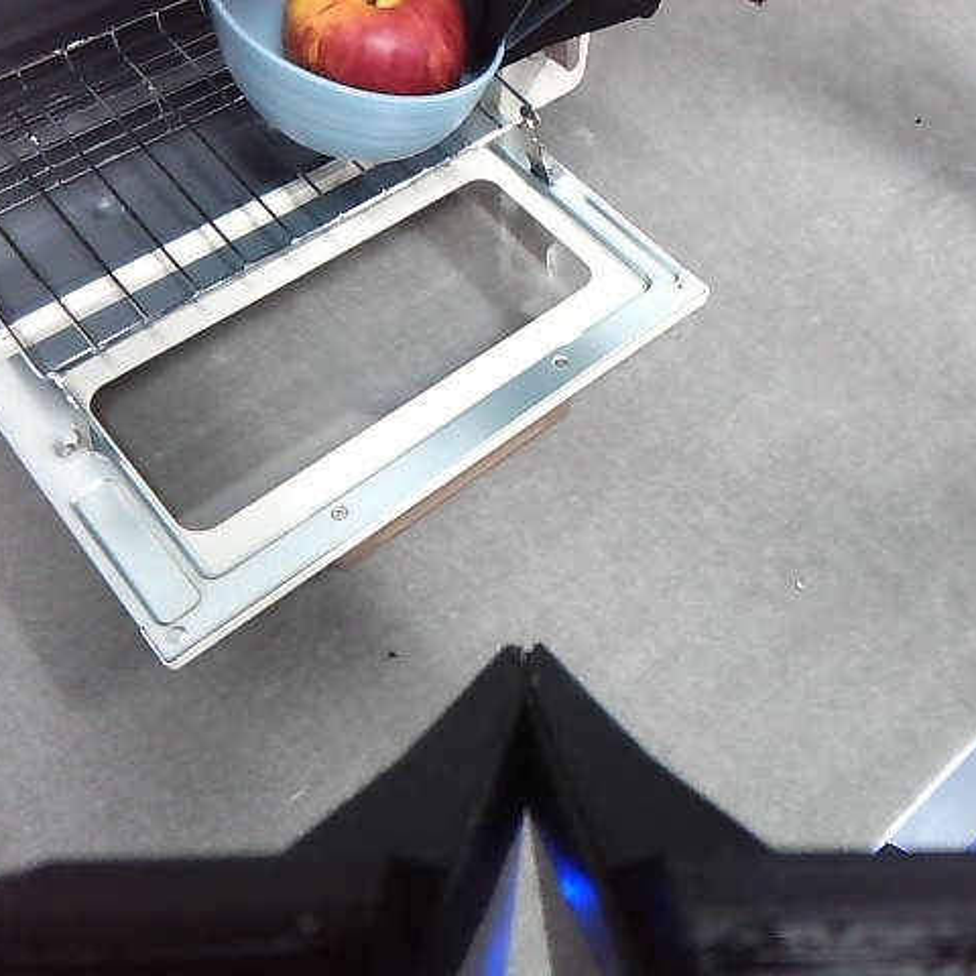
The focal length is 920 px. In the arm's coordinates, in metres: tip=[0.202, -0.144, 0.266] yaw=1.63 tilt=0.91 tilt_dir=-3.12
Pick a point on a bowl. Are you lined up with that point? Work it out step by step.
Bowl: at (356, 112)
Spot straight below the gripper: (496, 935)
Gap right in the image ~ -0.059 m
Gap up in the image ~ 0.275 m
Image right, in the arm's axes = (cos(yaw), sin(yaw)) = (cos(1.63), sin(1.63)) = (-0.059, 0.998)
Image up, in the arm's axes = (-sin(yaw), cos(yaw)) = (-0.998, -0.059)
Move = gap right * image right + gap up * image up = -0.059 * (-0.059, 0.998) + 0.275 * (-0.998, -0.059) = (-0.271, -0.075) m
Target = tip + move = (0.202, -0.144) + (-0.271, -0.075) = (-0.069, -0.219) m
Length of the move = sqrt((-0.271)**2 + (-0.075)**2) = 0.281 m
Lined up (within 0.02 m)? 0.281 >= 0.02, so no
